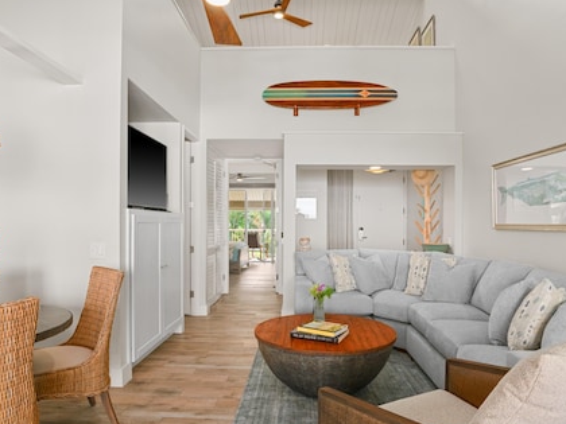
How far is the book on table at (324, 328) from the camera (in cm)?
286.3
